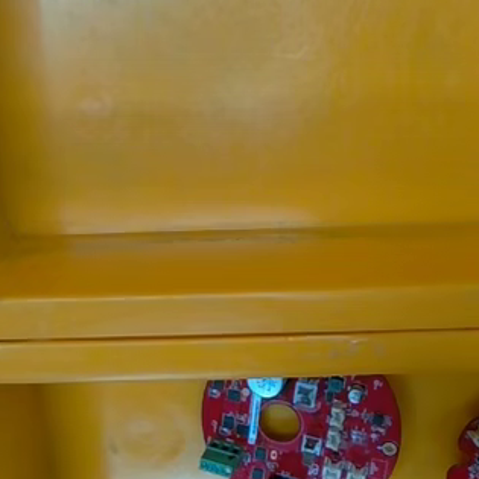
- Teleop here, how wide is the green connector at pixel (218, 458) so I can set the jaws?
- I'd estimate 0.016 m.
